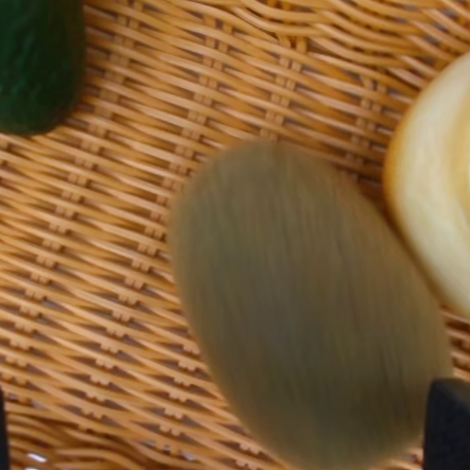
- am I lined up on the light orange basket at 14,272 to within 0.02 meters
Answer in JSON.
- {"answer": false}
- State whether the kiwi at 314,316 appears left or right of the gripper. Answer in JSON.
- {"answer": "right"}
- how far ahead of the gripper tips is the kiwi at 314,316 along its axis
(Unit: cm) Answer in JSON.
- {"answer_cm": 1.7}
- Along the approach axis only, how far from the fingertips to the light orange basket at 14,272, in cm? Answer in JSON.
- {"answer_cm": 7.1}
